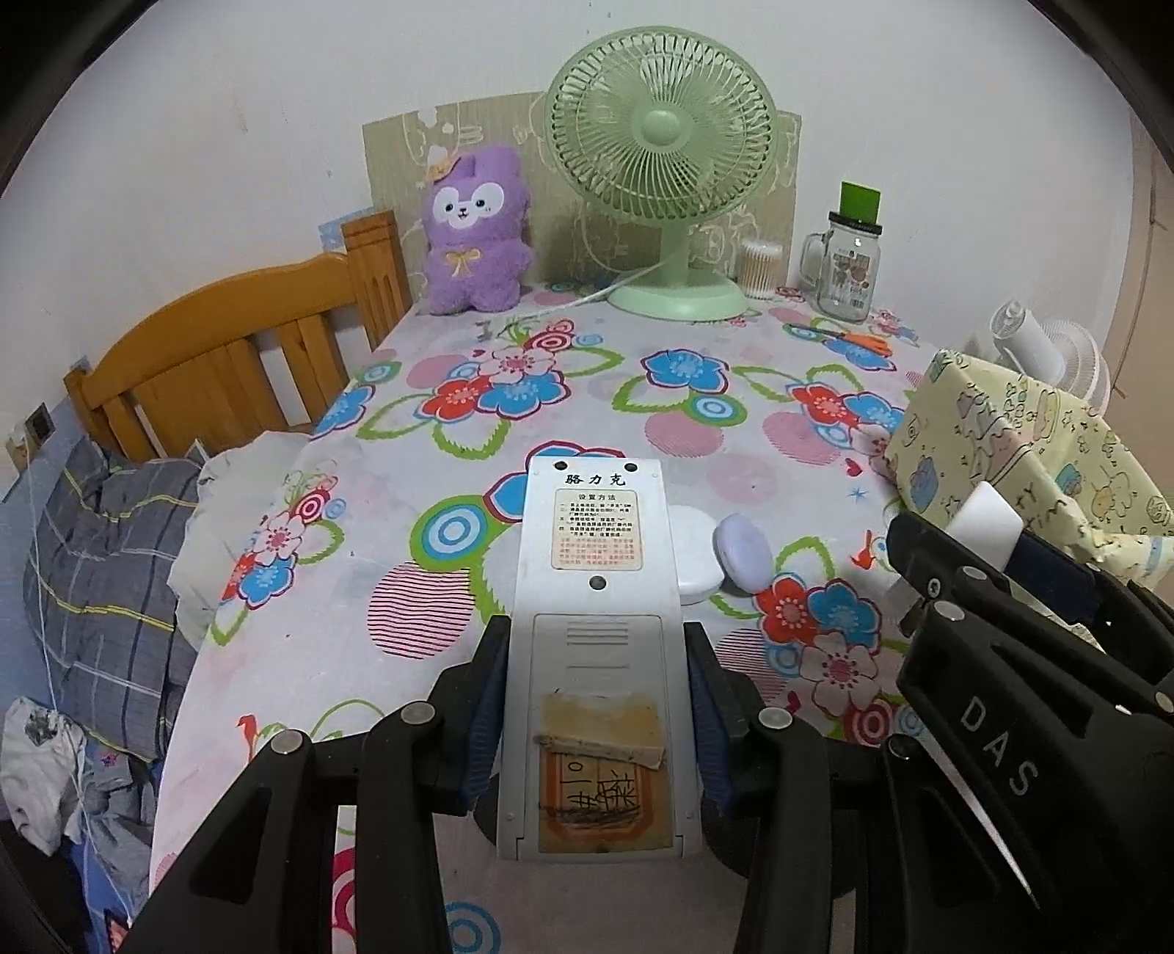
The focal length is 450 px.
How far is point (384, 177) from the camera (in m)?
0.437
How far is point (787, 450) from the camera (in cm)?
28.2
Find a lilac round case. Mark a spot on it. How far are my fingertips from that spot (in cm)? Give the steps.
Where the fingertips would meet: pixel (591, 630), depth ≈ 13.1 cm
Lilac round case: pixel (743, 551), depth ≈ 19.4 cm
Forward = object depth - fingertip depth = 19.4 - 13.1 = 6.3 cm
Right of the fingertips ≈ 6.8 cm
Down from the fingertips ≈ -1.8 cm
Distance = sqrt(forward^2 + right^2 + down^2) = sqrt(6.3^2 + 6.8^2 + (-1.8)^2) = 9.4 cm
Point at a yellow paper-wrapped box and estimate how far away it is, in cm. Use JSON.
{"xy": [976, 422], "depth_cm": 16.1}
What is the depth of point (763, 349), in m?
0.401
